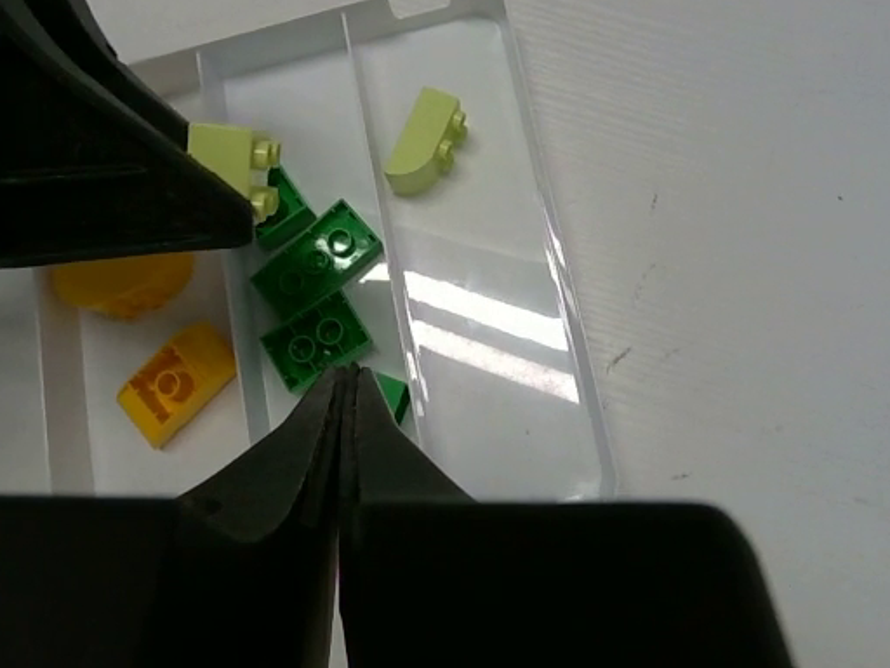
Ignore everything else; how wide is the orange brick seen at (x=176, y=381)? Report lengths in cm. Probably around 3.7 cm.
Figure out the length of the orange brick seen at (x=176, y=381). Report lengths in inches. That's around 2.4 in.
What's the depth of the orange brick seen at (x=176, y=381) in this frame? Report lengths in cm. Its depth is about 34.9 cm.
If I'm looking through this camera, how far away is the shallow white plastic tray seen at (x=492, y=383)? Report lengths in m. 0.332 m from the camera.
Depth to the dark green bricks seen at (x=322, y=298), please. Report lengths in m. It's about 0.335 m away.
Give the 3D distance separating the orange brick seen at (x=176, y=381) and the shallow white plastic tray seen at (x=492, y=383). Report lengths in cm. About 16.0 cm apart.
